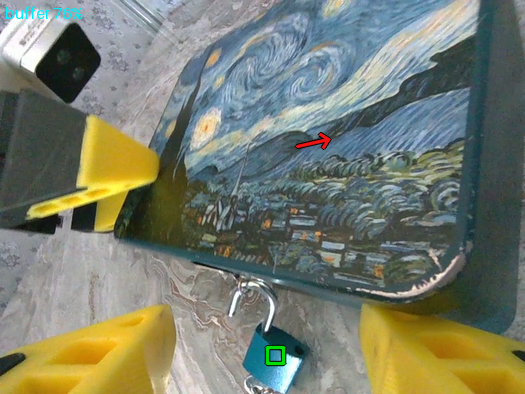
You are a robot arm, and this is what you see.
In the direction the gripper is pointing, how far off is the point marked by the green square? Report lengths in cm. 2.4
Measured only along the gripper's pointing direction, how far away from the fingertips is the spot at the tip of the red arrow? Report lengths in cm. 2.0
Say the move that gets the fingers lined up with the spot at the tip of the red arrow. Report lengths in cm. right: 1.7 / up: 4.8
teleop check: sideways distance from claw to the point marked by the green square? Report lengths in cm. right: 0.4
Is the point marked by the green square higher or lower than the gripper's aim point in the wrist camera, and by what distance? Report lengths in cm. down: 4.8
